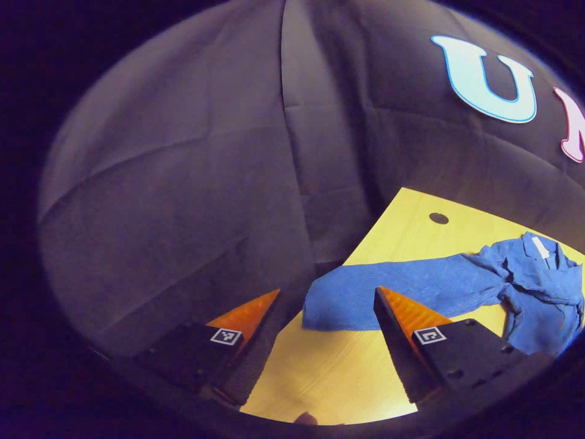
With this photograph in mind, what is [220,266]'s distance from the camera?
1.658 ft

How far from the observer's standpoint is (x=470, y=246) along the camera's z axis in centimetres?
28.2

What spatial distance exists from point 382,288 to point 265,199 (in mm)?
475

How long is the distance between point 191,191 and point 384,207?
1.992 ft

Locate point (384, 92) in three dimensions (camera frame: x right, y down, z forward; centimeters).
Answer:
(23.5, -41.5, 39.5)

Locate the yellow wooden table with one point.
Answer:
(334,378)

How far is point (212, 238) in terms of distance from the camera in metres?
0.482

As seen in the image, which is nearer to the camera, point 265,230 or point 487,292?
point 487,292

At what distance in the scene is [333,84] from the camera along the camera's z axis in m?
0.456

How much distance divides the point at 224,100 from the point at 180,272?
0.509 metres

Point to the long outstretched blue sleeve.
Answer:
[420, 281]

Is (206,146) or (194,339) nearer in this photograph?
(194,339)

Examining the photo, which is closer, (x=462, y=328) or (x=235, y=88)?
(x=462, y=328)

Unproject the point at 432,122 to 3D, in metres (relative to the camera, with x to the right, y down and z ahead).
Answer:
(0.353, -0.304, 0.359)

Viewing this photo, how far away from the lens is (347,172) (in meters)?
0.631

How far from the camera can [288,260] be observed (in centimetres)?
67.5

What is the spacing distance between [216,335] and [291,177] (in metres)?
0.567

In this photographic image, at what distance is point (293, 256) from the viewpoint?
686mm

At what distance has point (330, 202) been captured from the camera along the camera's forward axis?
0.696m
